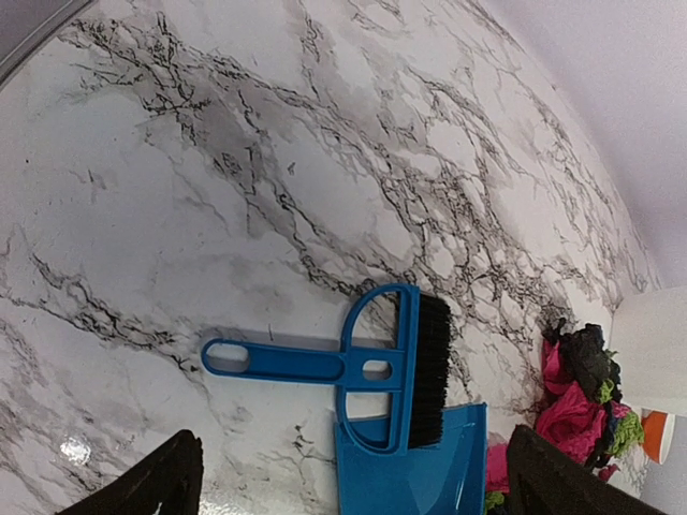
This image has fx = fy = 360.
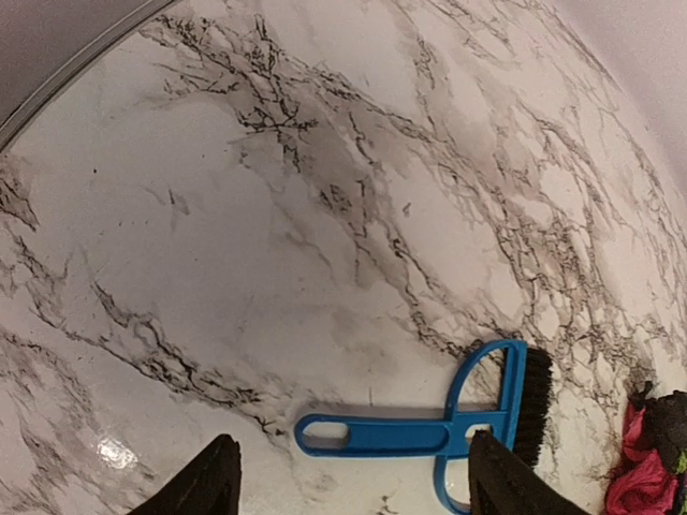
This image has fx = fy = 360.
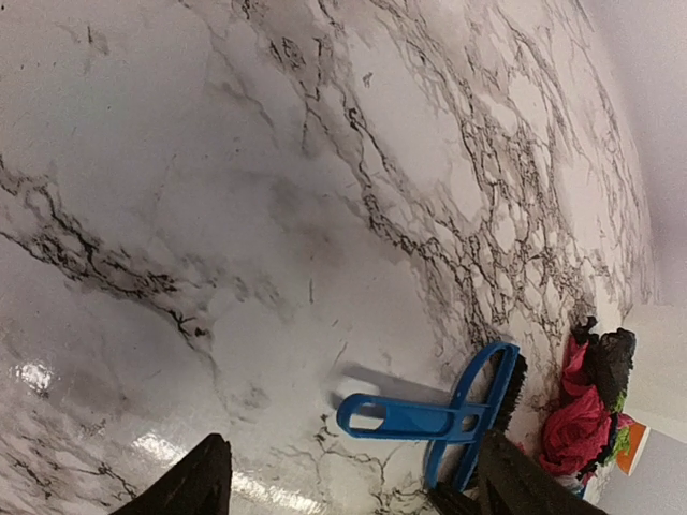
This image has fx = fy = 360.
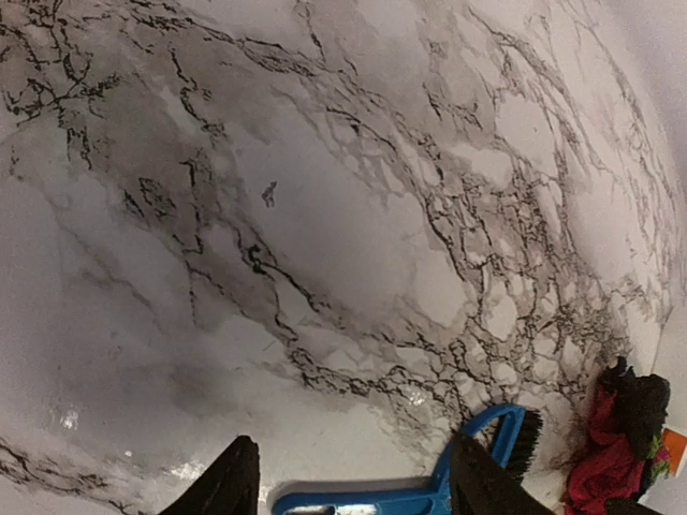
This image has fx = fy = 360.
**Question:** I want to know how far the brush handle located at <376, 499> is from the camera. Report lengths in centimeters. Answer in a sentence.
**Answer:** Looking through the camera, the brush handle located at <376, 499> is about 13.2 cm away.

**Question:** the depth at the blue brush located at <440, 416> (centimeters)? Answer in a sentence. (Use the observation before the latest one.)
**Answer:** In camera coordinates, the blue brush located at <440, 416> has a depth of 17.8 cm.

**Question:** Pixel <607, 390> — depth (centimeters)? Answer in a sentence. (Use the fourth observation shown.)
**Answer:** The depth at pixel <607, 390> is 22.0 cm.

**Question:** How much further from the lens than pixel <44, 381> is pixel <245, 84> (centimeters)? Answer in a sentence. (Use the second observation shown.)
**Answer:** The extra depth of pixel <245, 84> over pixel <44, 381> is 4.9 cm.

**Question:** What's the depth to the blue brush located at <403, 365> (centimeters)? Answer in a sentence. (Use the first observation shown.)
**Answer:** From the lens, the blue brush located at <403, 365> is about 21.3 cm away.

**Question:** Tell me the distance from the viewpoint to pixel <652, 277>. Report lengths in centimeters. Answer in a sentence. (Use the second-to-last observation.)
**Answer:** Relative to the camera, pixel <652, 277> sits at a depth of 50.7 cm.

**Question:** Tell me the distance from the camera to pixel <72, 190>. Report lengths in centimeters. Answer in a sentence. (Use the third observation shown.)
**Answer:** In camera coordinates, pixel <72, 190> has a depth of 8.8 cm.

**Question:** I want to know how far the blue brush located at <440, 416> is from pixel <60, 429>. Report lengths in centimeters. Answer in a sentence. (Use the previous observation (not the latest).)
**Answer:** A straight line from the blue brush located at <440, 416> to pixel <60, 429> would be 17.5 cm long.

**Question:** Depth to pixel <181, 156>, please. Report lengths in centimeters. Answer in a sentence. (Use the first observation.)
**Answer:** The z-distance from the camera to pixel <181, 156> is 17.1 cm.

